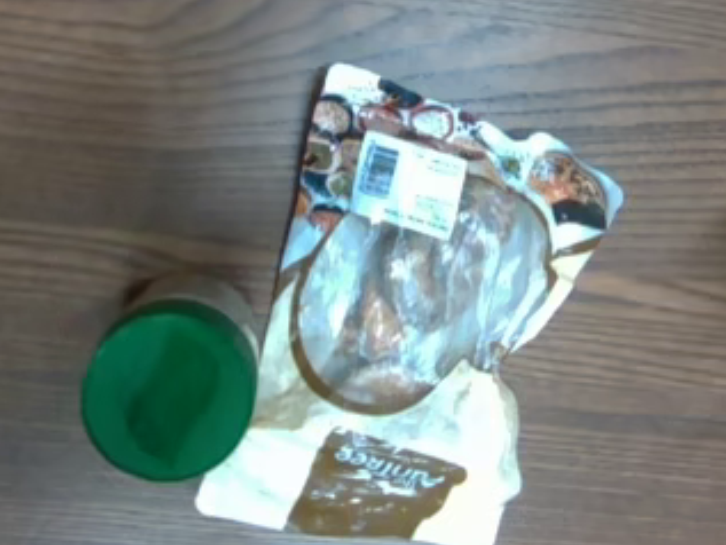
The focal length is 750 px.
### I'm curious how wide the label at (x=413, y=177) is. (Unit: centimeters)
4.8 cm

